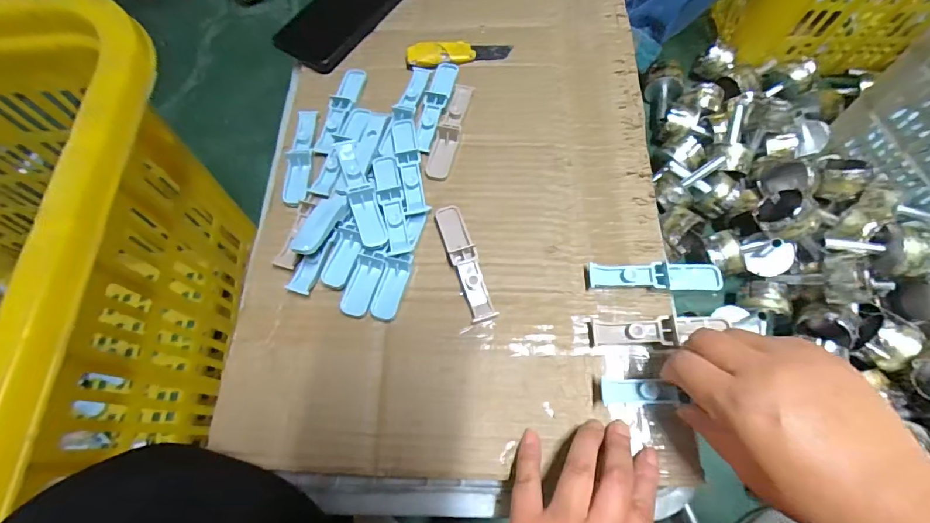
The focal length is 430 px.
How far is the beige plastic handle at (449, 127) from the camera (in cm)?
38.9
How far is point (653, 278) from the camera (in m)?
0.329
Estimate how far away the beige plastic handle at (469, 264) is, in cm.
34.1
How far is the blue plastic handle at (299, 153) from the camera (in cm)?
39.1
